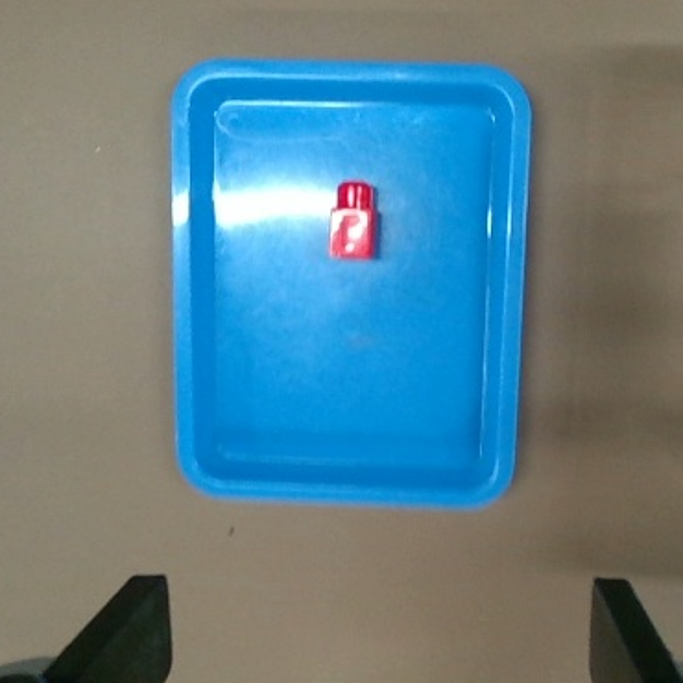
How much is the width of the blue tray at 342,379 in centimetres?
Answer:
about 26.6 centimetres
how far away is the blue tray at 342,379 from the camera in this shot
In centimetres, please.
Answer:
about 57.8 centimetres
